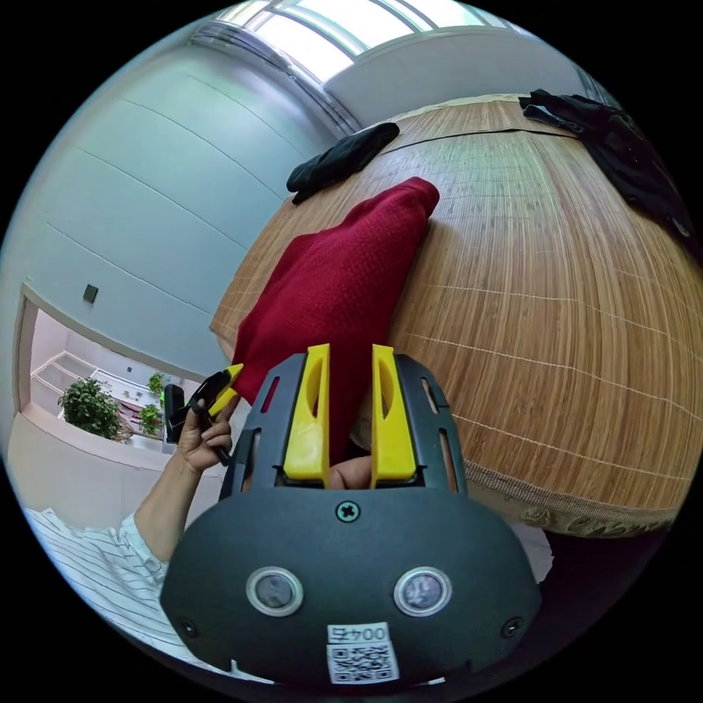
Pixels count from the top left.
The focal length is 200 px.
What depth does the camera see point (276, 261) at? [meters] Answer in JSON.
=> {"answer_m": 0.642}
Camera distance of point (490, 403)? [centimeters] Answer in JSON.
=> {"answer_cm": 17.9}
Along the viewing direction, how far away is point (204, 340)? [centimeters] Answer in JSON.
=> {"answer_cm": 143.9}
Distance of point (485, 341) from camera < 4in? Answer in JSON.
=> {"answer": false}
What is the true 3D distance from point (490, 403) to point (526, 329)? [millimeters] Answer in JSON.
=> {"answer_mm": 93}
